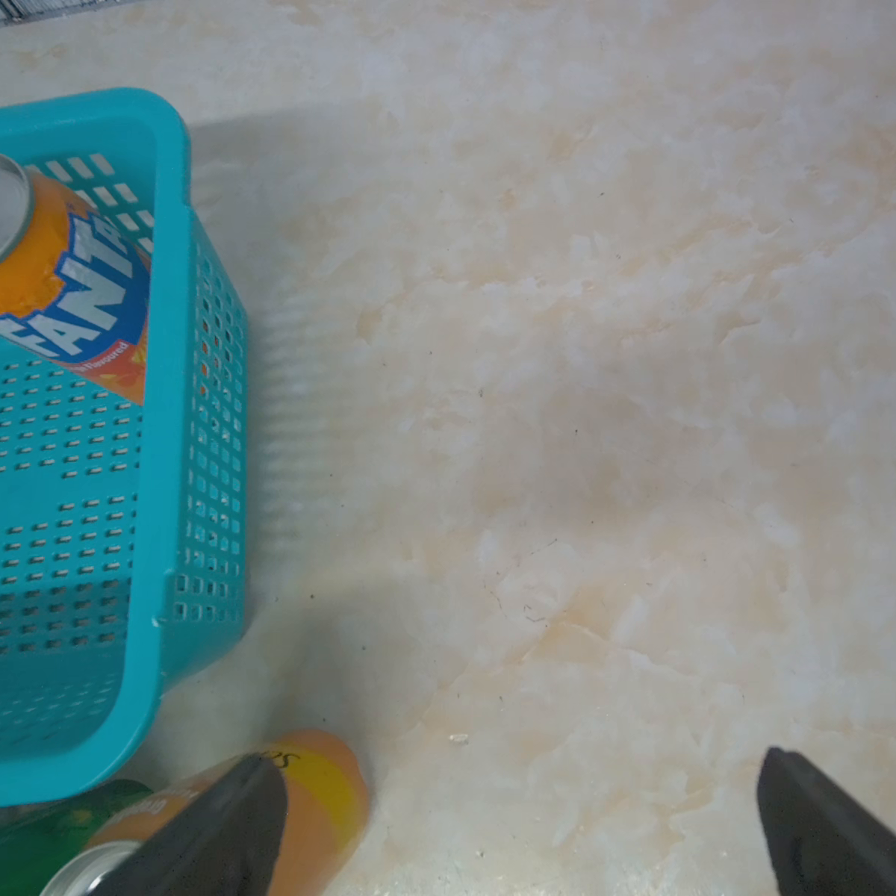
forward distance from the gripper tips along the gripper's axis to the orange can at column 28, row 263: 14.1 centimeters
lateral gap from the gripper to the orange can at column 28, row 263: left: 19.1 centimeters
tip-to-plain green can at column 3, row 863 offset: left: 19.1 centimeters; down: 11.1 centimeters; forward: 4.0 centimeters
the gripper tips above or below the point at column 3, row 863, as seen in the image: above
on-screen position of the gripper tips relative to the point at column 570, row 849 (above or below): above
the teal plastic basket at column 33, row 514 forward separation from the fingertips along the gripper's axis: 18.5 centimeters
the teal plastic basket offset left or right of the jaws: left: 28.7 centimeters
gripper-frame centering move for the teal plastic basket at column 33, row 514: left: 28.7 centimeters; down: 6.1 centimeters
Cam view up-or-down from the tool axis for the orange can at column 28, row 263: up
